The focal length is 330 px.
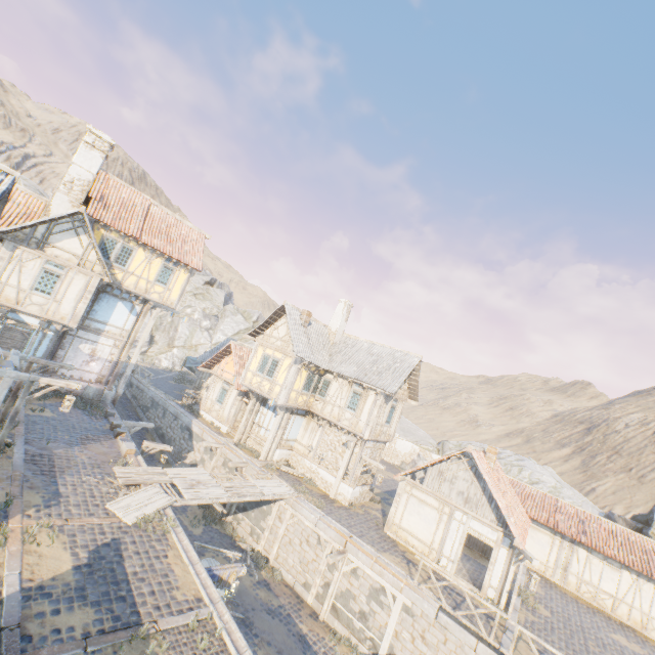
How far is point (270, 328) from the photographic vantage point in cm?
2217

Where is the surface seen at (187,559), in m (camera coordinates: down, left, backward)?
(6.95, 4.19, -9.81)

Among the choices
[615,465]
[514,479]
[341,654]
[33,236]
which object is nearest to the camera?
[341,654]

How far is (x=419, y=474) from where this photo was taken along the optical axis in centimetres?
1759

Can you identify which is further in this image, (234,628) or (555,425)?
(555,425)

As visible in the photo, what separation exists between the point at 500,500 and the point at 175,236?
78.4 feet

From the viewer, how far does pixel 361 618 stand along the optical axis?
45.2ft

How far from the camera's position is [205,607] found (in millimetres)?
8484

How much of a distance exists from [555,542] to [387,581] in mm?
14236

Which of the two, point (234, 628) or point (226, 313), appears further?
point (226, 313)

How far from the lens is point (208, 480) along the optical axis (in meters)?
14.9

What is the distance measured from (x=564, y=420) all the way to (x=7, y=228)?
9837 centimetres

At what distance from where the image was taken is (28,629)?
639 centimetres

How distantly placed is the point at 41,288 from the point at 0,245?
2603mm

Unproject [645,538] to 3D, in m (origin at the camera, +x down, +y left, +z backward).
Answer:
(13.39, -20.13, -20.75)

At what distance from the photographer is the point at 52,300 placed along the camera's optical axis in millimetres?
17109

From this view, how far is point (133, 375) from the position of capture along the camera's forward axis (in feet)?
97.6

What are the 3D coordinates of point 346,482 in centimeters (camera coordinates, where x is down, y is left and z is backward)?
(935, -114, -1975)

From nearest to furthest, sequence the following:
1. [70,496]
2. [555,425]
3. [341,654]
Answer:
[70,496] → [341,654] → [555,425]

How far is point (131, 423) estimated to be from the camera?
730 inches

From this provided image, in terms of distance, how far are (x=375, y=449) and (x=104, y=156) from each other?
2433 centimetres

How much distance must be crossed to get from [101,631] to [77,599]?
105 centimetres

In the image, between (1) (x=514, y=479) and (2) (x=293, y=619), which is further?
(1) (x=514, y=479)
